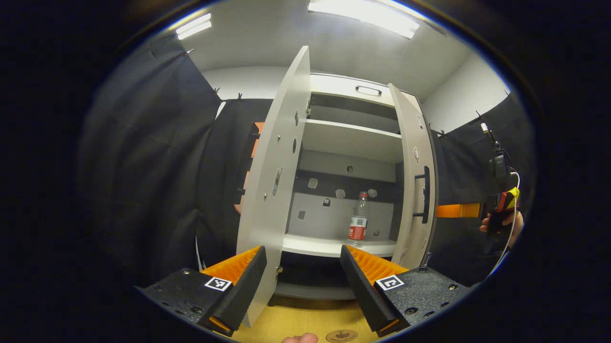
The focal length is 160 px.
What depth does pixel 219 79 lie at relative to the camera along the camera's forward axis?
1946 mm

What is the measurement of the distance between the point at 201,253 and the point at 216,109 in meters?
1.146

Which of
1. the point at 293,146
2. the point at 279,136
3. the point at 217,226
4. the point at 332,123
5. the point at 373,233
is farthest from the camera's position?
the point at 217,226

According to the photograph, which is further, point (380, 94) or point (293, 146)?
point (380, 94)

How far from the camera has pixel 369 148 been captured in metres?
0.585

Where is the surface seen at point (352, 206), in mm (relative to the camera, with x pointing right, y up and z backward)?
(216, -171, -647)

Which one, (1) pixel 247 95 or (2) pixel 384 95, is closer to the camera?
(2) pixel 384 95

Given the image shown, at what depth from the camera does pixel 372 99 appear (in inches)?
18.88

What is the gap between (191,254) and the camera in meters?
0.547

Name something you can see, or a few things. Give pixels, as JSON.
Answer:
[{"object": "clear bottle", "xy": [358, 226]}]

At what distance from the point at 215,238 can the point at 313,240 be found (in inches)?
24.02

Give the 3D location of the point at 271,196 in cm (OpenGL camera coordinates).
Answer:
(-5.0, -4.1, -22.6)

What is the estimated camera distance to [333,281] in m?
0.461

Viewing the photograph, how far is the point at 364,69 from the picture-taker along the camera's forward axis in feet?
5.615

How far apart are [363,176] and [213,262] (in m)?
1.013

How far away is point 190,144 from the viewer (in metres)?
0.689

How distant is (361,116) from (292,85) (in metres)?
0.452

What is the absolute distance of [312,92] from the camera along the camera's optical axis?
500 mm
